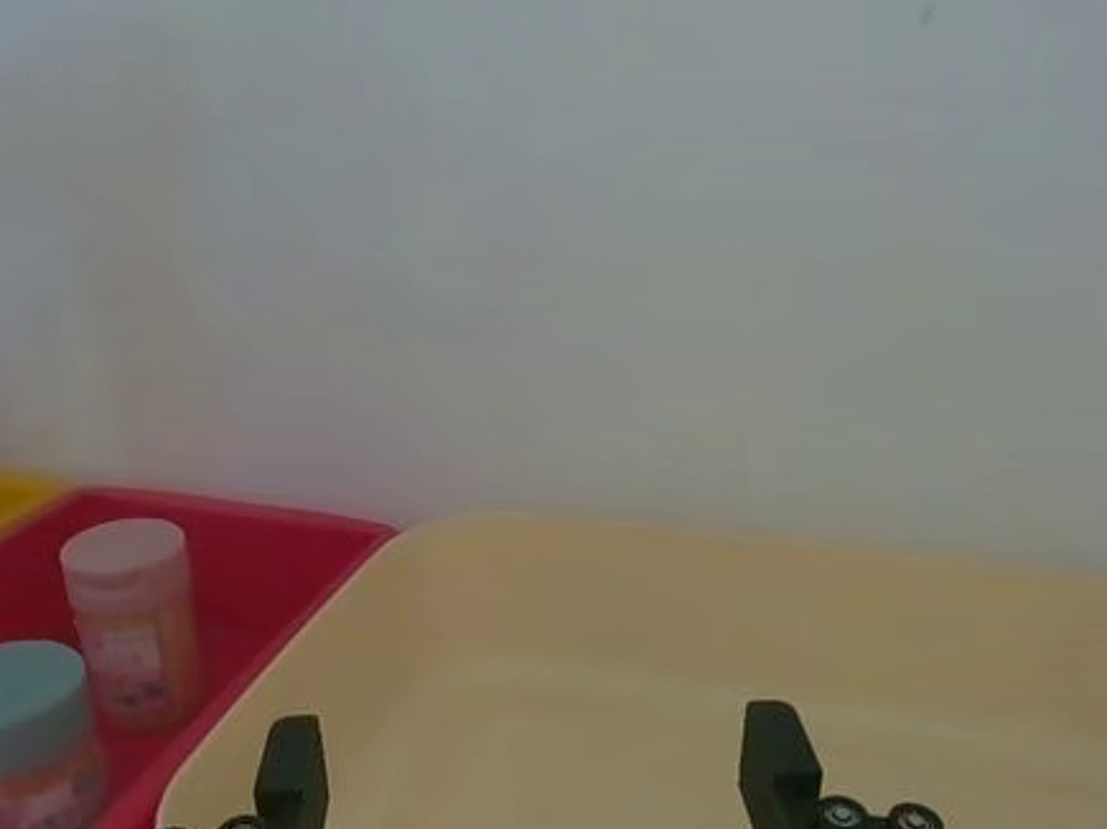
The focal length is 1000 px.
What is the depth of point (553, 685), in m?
0.457
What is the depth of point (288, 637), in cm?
36.5
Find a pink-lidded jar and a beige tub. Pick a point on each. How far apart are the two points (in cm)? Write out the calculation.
Pink-lidded jar: pixel (128, 583), depth: about 39.5 cm
Beige tub: pixel (530, 685), depth: about 45.7 cm
Difference across the image: about 16.9 cm
Depth difference = 45.7 - 39.5 = 6.2 cm
Total distance = sqrt(difference across the image^2 + depth difference^2) = sqrt(16.9^2 + 6.2^2) = 18.0 cm
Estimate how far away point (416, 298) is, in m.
0.443
